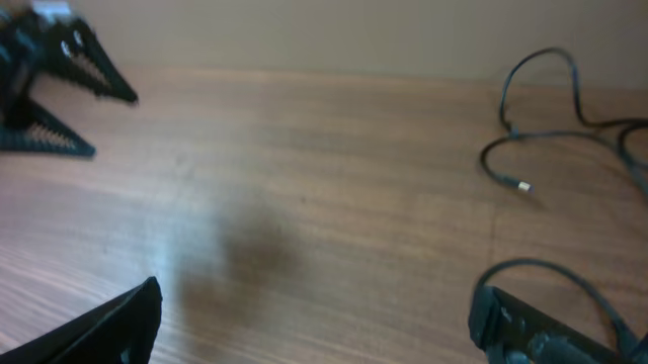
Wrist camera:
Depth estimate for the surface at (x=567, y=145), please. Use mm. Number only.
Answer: 475
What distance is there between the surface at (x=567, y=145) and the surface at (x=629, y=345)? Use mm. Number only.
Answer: 279
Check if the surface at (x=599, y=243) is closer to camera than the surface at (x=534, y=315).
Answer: nope
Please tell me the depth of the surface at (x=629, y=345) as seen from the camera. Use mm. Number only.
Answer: 300
